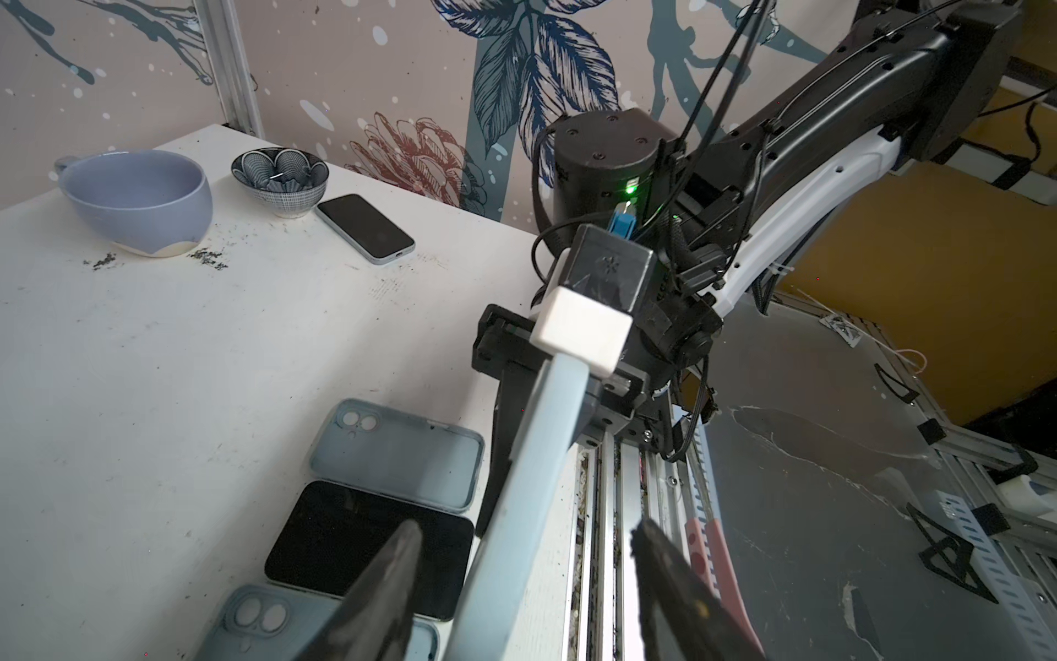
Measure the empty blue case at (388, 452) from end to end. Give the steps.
Real size: about 15.4 cm
Endpoints: (317, 434), (477, 475)
Size in the image = sqrt((477 - 317)^2 + (475 - 434)^2) = 165 px
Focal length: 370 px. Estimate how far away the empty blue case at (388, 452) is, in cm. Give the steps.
Depth = focal length * real size / size in the image = 370 * 15.4 / 165 = 34.5 cm
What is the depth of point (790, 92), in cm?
29.0
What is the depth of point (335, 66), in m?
0.616
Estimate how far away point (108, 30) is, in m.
0.489
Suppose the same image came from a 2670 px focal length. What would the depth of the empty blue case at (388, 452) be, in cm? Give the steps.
Depth = focal length * real size / size in the image = 2670 * 15.4 / 165 = 249.2 cm
